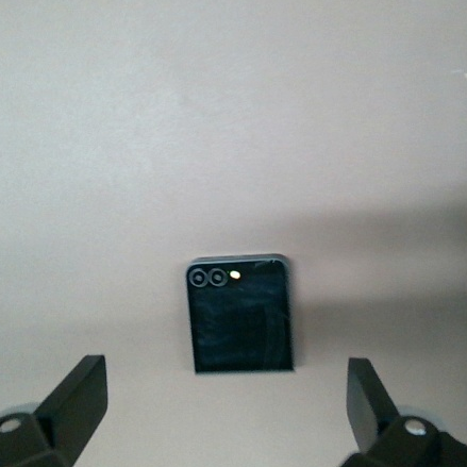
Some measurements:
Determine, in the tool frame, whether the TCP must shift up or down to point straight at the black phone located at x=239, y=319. down
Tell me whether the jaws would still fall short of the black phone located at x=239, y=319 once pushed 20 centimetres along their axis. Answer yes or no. no
